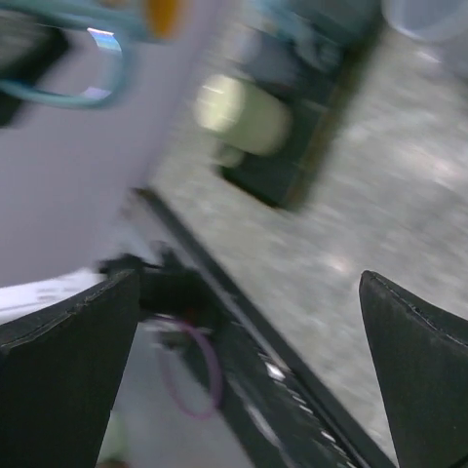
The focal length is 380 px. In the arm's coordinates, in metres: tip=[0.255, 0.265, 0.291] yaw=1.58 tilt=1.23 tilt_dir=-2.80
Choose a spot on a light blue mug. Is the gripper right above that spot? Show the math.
Light blue mug: at (117, 23)
Where the gripper would land: (467, 302)
Error right in the picture: about -0.055 m
Error up in the picture: about 0.128 m
Picture right, in the arm's axes = (cos(yaw), sin(yaw)) = (cos(1.58), sin(1.58)) = (-0.009, 1.000)
Picture up, in the arm's axes = (-sin(yaw), cos(yaw)) = (-1.000, -0.009)
Move = error right * picture right + error up * picture up = -0.055 * (-0.009, 1.000) + 0.128 * (-1.000, -0.009) = (-0.128, -0.056) m
New position = tip + move = (0.255, 0.265) + (-0.128, -0.056) = (0.127, 0.209) m
Distance to move = sqrt((-0.128)^2 + (-0.056)^2) = 0.140 m
Lined up (within 0.02 m)? 0.140 >= 0.02, so no
